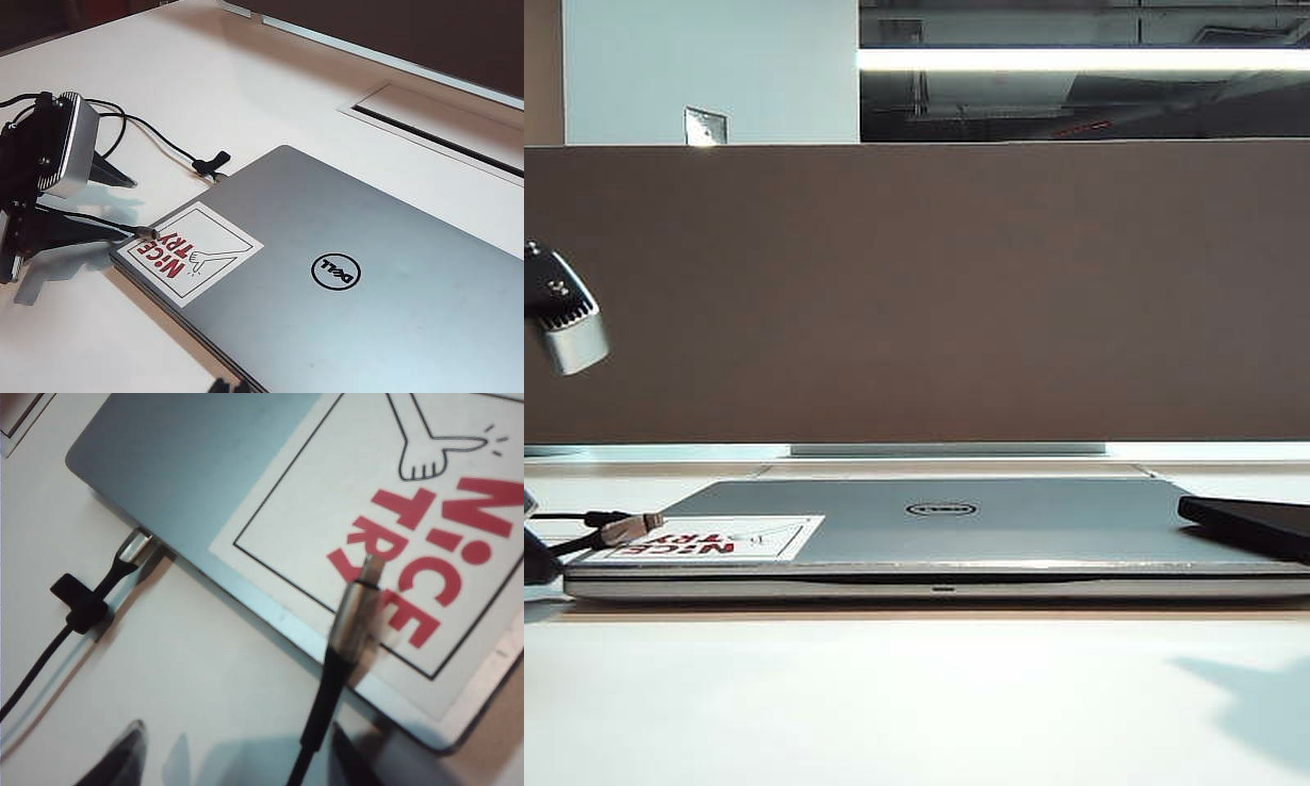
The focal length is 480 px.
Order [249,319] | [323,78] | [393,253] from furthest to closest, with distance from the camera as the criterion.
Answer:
[323,78], [393,253], [249,319]

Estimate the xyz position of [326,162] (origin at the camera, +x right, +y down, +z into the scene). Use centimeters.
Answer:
(7.3, -3.9, 54.9)

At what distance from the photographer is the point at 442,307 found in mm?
363

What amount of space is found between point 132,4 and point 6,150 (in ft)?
7.524

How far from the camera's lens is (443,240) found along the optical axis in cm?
41.8

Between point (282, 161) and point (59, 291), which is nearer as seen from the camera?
point (59, 291)

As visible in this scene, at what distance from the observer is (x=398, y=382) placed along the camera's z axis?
31.7 centimetres

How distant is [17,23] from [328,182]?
7.677ft

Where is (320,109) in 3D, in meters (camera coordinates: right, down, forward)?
(0.078, -0.114, 0.641)

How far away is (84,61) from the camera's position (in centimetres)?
77.8

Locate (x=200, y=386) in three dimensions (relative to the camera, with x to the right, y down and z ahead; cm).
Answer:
(-4.3, 13.4, 33.9)

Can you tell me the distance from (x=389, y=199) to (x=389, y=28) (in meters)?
0.341

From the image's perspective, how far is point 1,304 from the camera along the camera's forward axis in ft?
1.326

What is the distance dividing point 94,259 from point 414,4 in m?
0.514

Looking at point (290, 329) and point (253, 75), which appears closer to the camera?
point (290, 329)

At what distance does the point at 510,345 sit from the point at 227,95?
1.576ft

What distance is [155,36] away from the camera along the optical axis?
84.8 centimetres

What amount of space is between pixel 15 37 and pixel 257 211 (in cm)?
234.4

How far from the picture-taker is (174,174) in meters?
0.541

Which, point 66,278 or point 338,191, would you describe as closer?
point 66,278

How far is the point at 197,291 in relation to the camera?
0.381 m

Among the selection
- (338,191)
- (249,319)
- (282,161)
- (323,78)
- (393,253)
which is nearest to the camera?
(249,319)

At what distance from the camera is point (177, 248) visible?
41.8 centimetres
